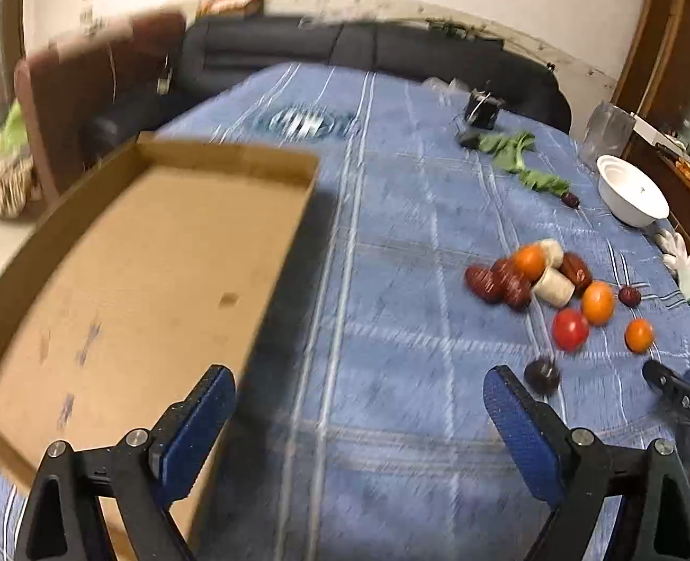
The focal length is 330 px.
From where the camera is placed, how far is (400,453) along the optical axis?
14.8cm

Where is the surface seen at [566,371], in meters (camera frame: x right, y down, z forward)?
(0.159, 0.066, 0.189)

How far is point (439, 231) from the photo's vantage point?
10.63 inches

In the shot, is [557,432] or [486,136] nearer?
[557,432]

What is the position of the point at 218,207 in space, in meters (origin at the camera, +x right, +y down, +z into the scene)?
(-0.106, -0.060, 0.255)

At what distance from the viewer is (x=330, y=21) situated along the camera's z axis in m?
1.039

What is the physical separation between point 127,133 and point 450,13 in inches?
57.63

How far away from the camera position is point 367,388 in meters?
0.173

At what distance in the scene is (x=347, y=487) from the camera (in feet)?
0.439

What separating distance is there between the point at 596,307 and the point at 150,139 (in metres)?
0.442

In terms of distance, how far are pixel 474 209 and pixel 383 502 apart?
0.882 feet

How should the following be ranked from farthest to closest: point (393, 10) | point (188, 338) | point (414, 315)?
point (393, 10), point (414, 315), point (188, 338)

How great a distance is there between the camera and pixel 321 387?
0.170m

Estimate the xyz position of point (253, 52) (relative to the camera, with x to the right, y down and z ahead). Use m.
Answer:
(-0.412, -0.987, 1.127)

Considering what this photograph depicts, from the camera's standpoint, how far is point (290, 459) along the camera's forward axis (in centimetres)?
14.0

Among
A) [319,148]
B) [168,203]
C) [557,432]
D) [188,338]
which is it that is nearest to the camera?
[557,432]

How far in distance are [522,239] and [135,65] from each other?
66.35 inches

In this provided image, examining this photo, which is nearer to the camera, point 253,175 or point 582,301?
point 582,301

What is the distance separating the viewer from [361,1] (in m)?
1.083

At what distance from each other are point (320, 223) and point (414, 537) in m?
0.227

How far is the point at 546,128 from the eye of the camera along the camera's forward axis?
0.547m

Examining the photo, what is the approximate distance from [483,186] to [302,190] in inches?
7.92

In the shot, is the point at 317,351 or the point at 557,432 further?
the point at 317,351
